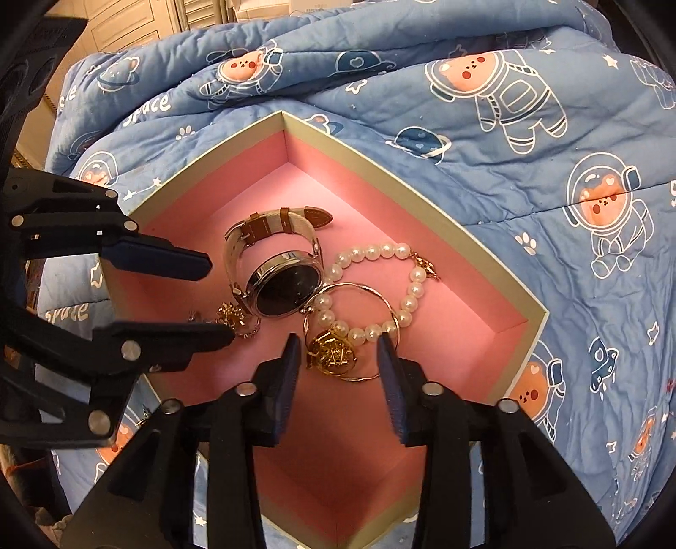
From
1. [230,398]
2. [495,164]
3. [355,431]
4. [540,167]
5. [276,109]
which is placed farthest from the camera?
[276,109]

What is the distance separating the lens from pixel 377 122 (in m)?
0.20

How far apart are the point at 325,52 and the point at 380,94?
0.204 feet

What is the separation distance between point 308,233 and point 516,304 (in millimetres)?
124

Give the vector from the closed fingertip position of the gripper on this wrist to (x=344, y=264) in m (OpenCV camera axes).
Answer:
(0.003, -0.041, 0.022)

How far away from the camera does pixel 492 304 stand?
0.13 m

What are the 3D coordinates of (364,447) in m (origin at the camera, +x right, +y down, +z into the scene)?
(0.015, 0.093, 0.115)

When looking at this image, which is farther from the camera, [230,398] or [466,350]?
[466,350]

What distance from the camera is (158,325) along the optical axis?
77 mm

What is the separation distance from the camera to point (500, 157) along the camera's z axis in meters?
0.16

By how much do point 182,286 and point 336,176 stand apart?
0.12m

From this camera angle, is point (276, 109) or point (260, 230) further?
point (276, 109)

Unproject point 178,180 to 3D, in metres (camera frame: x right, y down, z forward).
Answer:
(-0.093, -0.054, 0.125)

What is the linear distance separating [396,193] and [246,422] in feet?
0.40

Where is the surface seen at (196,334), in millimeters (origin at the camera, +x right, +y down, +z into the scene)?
(-55, 24, 90)

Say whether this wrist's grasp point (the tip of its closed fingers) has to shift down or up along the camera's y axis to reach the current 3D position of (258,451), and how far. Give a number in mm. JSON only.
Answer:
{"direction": "down", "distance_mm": 60}

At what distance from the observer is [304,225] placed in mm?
149

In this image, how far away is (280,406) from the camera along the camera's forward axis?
0.231ft

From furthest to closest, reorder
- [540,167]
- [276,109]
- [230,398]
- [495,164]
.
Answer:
[276,109] > [495,164] > [540,167] > [230,398]

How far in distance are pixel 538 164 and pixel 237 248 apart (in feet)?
0.74

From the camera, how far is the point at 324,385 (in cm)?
12.8

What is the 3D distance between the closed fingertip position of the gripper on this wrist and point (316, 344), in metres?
0.01

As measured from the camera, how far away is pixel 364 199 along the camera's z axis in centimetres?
15.5

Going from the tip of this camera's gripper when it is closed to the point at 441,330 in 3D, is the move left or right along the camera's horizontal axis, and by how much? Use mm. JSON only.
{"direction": "right", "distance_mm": 59}

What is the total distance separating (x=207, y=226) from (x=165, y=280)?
0.156 ft

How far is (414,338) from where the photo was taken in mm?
139
